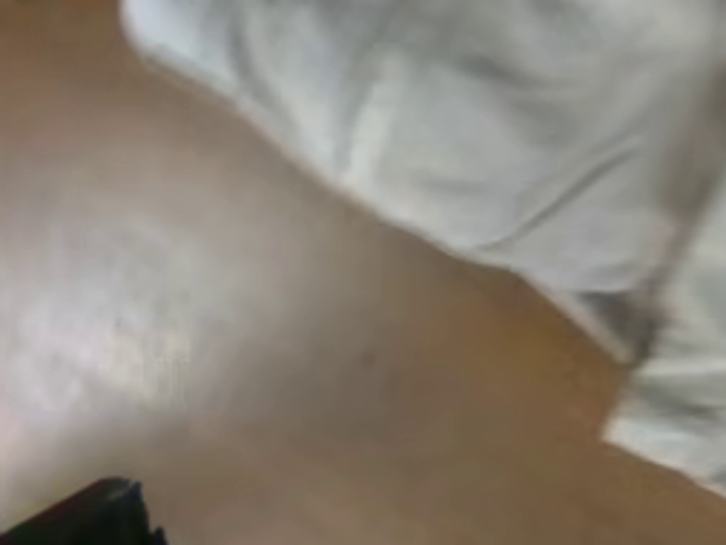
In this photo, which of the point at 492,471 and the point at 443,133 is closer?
the point at 443,133

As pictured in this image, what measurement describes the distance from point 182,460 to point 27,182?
0.496 ft

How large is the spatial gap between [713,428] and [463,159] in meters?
0.113

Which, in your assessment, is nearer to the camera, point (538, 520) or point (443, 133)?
point (443, 133)

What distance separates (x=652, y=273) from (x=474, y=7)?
4.05 inches

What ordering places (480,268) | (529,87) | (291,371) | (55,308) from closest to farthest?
(529,87), (480,268), (291,371), (55,308)

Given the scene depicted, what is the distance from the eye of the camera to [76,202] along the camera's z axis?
0.458m

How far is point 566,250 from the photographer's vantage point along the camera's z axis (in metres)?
0.291

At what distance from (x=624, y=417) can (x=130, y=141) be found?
264 mm

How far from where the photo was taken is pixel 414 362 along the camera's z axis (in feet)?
1.210

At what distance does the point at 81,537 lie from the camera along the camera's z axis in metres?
0.089

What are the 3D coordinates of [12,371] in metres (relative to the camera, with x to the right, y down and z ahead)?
(-0.164, 0.046, 0.496)

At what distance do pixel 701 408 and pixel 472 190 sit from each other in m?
0.100

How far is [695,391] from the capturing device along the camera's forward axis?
24.8cm

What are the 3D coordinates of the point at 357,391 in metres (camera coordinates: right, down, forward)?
(0.000, 0.047, 0.386)

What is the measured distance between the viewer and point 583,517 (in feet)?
1.109

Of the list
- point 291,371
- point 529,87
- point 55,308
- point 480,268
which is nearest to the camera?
point 529,87

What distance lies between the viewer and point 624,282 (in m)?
0.285

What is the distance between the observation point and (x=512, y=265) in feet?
1.010

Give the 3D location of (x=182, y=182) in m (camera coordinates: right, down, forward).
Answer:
(-0.075, -0.040, 0.421)

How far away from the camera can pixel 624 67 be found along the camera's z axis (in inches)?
10.64

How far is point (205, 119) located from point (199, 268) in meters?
0.064
